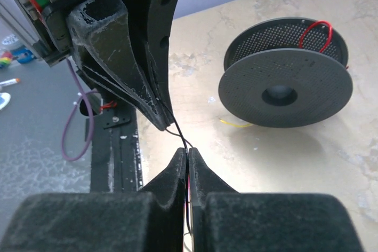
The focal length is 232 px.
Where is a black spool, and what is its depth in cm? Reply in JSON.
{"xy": [284, 89], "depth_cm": 37.4}
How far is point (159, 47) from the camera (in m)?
0.137
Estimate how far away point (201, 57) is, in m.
0.601
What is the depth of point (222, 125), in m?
0.487
